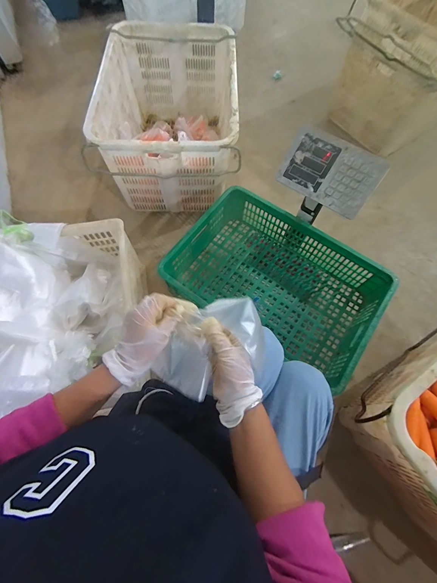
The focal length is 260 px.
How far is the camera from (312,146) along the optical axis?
683mm

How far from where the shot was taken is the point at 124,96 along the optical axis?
3.527ft

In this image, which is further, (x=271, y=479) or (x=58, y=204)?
(x=58, y=204)

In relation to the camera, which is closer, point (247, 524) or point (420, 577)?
point (247, 524)

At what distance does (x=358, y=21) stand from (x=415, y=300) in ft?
3.626

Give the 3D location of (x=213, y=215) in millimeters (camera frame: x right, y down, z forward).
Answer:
(-17, -251, 861)

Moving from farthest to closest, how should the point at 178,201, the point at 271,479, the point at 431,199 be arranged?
the point at 431,199 → the point at 178,201 → the point at 271,479

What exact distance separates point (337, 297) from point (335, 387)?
34.4 cm

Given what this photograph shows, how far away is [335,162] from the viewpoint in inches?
26.22

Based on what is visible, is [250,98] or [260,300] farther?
[250,98]

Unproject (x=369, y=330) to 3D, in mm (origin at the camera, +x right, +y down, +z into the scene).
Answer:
(403, 103, 695)

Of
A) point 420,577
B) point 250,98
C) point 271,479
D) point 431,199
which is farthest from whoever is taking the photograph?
point 250,98

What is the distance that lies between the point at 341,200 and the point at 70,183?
114.0 centimetres

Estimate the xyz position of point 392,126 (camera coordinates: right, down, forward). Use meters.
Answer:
(0.761, -0.720, 1.141)

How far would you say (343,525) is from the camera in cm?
72.9

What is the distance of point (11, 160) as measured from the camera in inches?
48.06

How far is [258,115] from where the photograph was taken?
1.388 meters

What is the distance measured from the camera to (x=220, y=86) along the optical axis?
120.5 cm

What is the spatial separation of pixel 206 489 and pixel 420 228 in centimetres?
133.4

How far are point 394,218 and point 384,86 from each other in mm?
537

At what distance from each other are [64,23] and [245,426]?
2441 mm

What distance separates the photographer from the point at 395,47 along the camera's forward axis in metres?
0.966

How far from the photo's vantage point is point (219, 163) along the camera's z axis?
0.867 m
